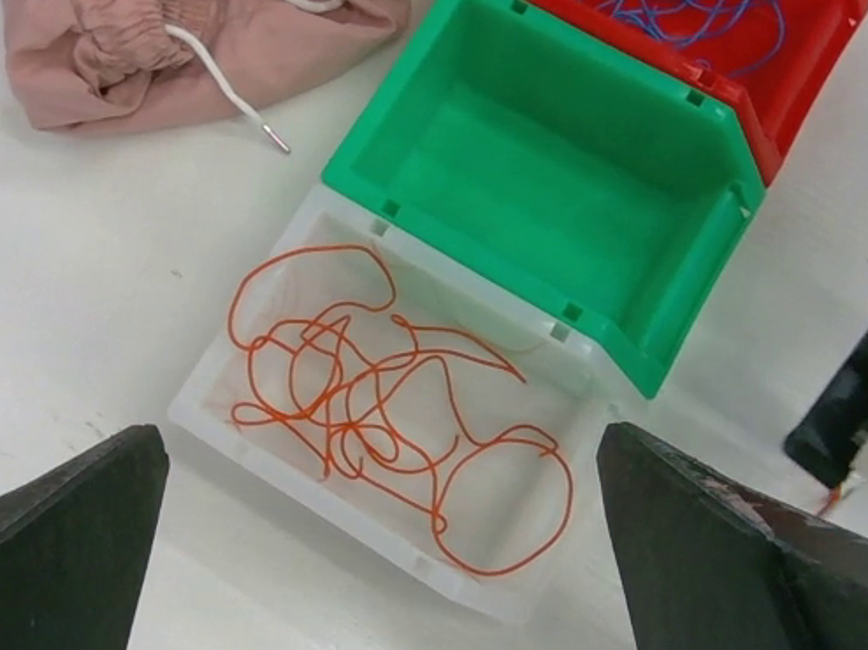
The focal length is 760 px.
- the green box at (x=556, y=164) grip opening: 12.0 centimetres.
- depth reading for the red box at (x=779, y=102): 36.4 centimetres.
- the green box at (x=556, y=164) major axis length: 18.1 centimetres.
